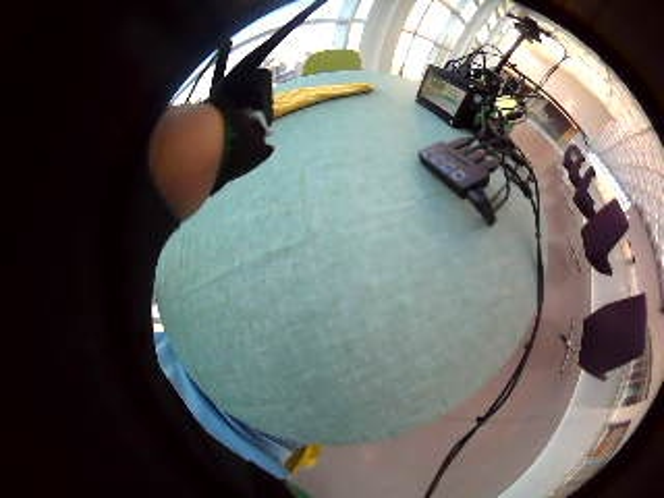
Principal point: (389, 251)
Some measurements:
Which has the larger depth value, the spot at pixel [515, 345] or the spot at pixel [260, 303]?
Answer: the spot at pixel [515, 345]
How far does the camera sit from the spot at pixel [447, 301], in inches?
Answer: 5.8 inches
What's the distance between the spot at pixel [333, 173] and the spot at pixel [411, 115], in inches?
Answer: 8.4 inches
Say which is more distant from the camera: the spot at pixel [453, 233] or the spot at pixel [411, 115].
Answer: the spot at pixel [411, 115]
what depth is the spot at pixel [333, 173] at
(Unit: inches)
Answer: 6.9 inches
